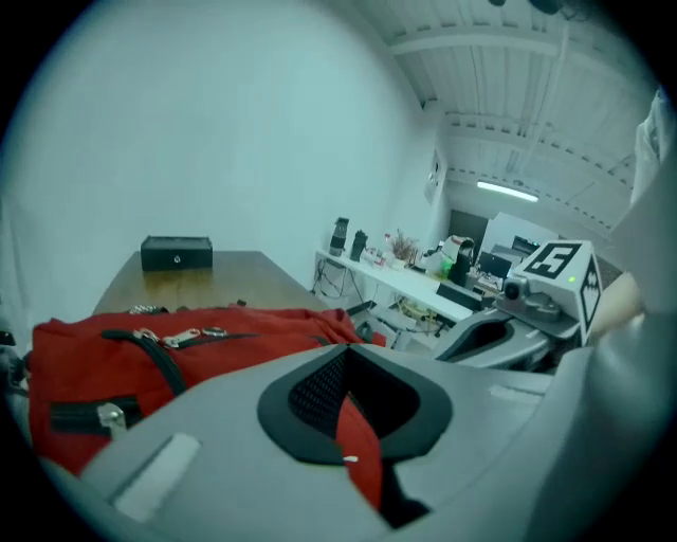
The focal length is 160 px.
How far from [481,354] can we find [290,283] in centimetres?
54.4

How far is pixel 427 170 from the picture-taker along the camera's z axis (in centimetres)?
149.0

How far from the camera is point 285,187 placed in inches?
29.97

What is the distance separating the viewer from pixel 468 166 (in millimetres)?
2484

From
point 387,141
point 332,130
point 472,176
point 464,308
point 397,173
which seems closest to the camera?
point 464,308

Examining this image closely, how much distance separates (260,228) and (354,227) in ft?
2.522

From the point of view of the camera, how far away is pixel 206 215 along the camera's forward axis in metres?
0.536

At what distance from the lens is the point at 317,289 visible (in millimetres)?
1163

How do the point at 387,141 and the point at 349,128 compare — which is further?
the point at 387,141

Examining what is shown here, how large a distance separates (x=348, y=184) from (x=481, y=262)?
9.708 ft

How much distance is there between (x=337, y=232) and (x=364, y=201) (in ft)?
1.597

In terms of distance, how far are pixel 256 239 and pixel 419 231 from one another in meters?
1.844

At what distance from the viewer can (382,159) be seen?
1227 mm

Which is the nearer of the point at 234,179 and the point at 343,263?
the point at 234,179

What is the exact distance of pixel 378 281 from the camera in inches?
31.91

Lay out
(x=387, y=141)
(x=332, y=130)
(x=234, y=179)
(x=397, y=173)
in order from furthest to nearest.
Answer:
(x=397, y=173) → (x=387, y=141) → (x=332, y=130) → (x=234, y=179)

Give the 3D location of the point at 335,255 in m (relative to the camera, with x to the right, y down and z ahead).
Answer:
(-0.040, -0.092, 1.024)

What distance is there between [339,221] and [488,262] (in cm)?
308.6

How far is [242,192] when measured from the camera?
24.23 inches

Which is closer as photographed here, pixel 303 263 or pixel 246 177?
pixel 246 177

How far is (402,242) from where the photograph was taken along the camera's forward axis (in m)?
1.078

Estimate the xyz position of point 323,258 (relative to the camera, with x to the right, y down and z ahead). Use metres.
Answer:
(-0.135, -0.079, 1.131)

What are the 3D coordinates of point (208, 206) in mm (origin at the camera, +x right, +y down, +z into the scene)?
(-558, -264, 529)
